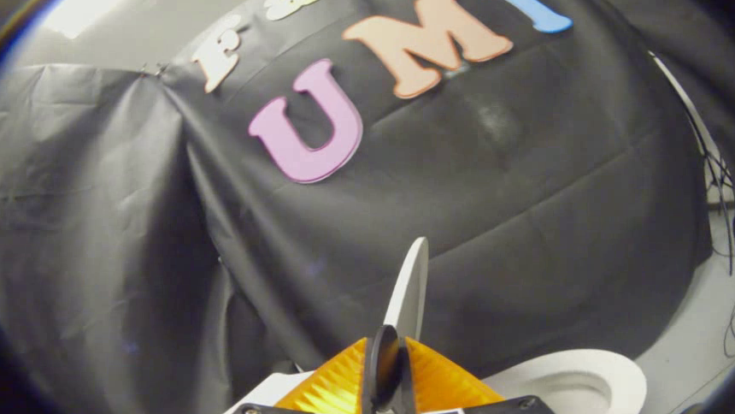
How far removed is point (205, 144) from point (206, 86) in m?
0.269

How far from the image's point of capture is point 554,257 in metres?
0.425

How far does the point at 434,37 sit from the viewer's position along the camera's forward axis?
1.678 ft

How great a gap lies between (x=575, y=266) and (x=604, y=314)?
173mm

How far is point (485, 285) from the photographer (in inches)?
18.31

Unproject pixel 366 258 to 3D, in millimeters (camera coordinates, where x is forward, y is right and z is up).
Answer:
(542, -3, -118)

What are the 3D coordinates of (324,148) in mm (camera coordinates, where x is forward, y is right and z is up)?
(583, -95, 146)

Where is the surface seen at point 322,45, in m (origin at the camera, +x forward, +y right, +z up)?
(0.601, -0.128, 0.488)

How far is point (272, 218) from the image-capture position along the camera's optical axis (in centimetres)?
62.3

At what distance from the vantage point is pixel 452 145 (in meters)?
0.498

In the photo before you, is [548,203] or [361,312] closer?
[548,203]

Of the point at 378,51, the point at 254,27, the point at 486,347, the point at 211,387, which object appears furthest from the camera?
the point at 254,27

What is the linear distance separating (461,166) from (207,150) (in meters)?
0.703

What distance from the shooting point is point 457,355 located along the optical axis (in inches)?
18.48

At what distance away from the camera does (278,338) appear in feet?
1.768

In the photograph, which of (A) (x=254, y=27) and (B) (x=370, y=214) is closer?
(B) (x=370, y=214)

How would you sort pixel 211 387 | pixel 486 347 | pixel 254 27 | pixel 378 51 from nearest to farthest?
1. pixel 211 387
2. pixel 486 347
3. pixel 378 51
4. pixel 254 27

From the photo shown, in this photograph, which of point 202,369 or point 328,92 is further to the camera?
point 328,92

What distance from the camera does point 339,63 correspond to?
0.581 metres

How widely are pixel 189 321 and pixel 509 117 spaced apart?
79.5 centimetres

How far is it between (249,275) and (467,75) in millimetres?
707

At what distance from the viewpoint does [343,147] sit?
568mm

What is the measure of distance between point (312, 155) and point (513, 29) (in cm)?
60.7
